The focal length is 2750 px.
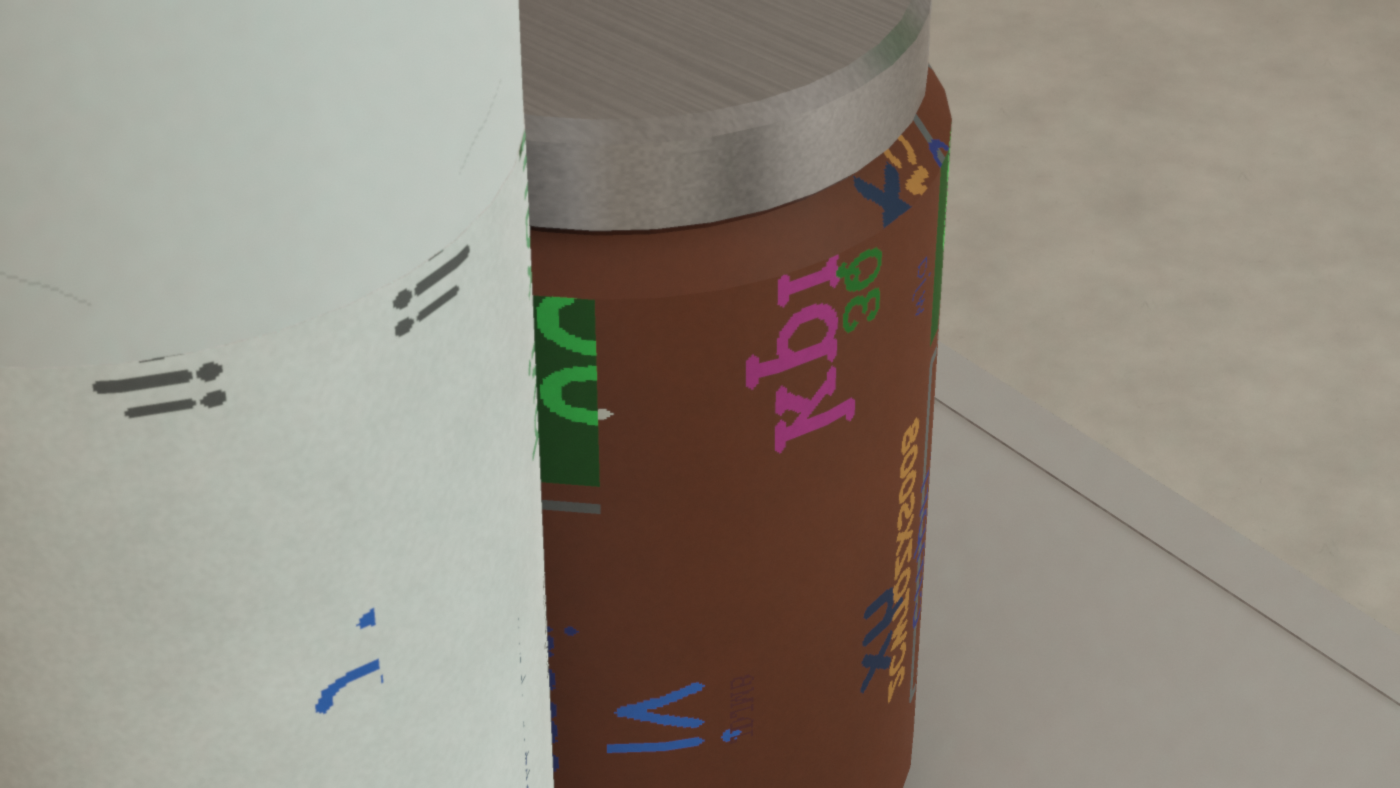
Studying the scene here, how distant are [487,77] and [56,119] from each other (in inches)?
1.63

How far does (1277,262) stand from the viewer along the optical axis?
5.172ft

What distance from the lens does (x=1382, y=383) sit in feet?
4.858

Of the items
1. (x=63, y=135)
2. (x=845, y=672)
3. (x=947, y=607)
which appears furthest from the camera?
(x=947, y=607)

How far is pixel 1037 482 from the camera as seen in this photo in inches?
17.91

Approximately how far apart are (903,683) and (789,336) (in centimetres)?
7.6

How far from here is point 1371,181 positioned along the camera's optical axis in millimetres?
1648

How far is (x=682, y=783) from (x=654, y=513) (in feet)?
0.146

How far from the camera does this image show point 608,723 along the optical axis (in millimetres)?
343

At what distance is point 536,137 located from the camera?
11.74 inches

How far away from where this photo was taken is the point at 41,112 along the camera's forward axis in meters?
0.210

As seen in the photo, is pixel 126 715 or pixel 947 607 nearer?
pixel 126 715

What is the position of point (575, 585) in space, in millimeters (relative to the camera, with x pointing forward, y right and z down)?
(330, -15, 23)

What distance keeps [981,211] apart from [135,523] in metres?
1.408

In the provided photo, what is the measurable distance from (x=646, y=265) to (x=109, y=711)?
0.288 ft

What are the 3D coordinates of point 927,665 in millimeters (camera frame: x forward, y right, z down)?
(418, 35, 41)

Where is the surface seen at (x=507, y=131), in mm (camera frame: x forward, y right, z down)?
(245, -17, -23)

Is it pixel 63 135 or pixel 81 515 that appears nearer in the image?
pixel 63 135

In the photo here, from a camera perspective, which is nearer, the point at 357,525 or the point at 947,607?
the point at 357,525

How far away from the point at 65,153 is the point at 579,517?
122 millimetres

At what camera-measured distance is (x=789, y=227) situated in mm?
311

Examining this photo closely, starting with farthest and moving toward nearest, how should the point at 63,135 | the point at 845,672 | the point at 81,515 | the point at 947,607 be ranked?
the point at 947,607 > the point at 845,672 > the point at 81,515 > the point at 63,135

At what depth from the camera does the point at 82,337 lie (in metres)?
0.222
